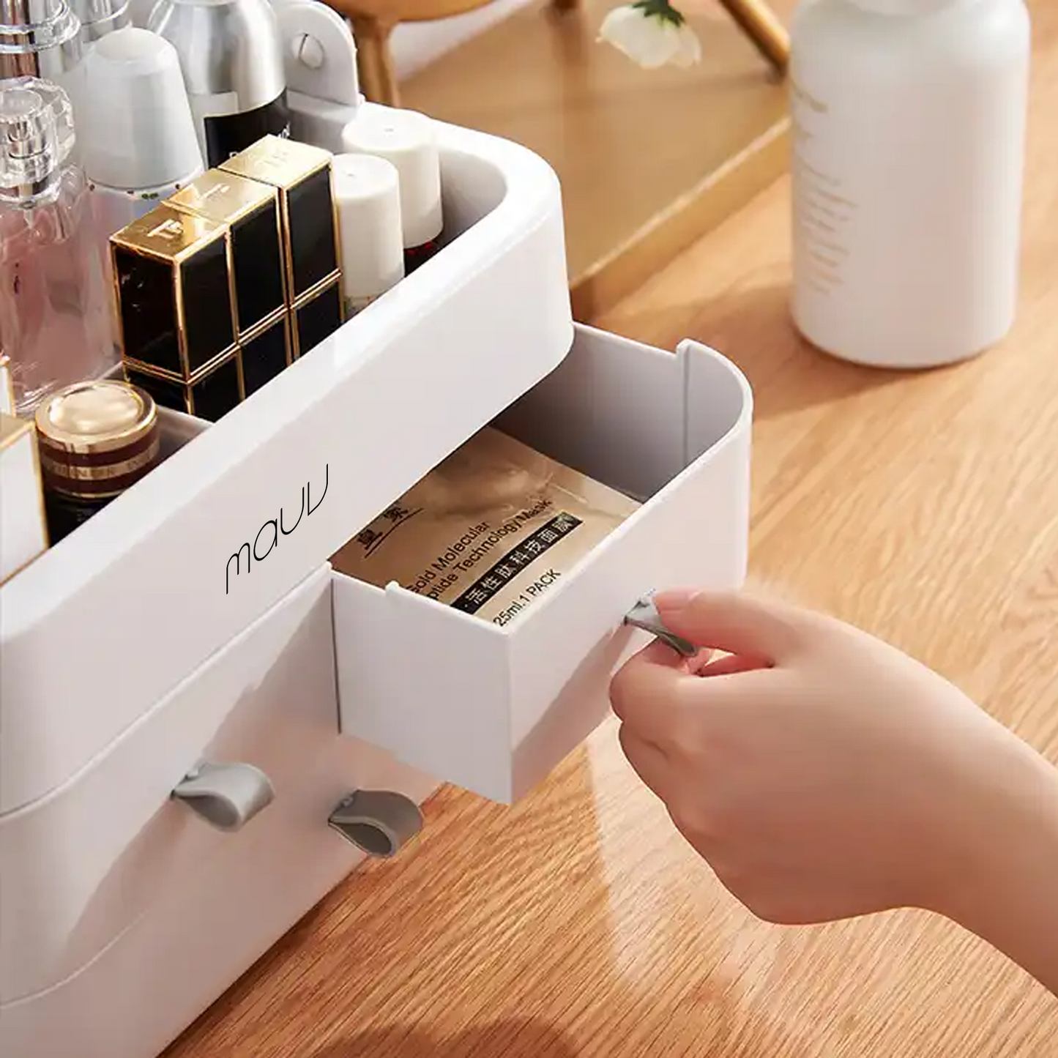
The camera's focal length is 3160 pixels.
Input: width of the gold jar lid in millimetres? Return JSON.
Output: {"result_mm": 34}
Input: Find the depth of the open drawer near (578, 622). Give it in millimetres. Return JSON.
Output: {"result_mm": 885}
